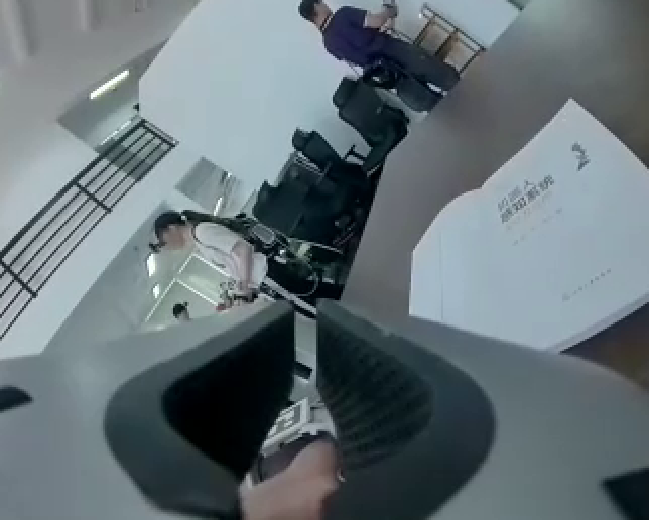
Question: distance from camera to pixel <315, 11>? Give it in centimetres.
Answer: Roughly 170.3 centimetres.

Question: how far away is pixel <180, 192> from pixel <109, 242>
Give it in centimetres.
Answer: Roughly 132.5 centimetres.

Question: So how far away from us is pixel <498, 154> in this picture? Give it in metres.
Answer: Roughly 0.422 metres.

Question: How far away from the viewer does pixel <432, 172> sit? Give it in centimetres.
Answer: Roughly 61.9 centimetres.

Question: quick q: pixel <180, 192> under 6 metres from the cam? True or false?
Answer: True.

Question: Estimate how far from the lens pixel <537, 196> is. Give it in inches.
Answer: Roughly 12.5 inches.

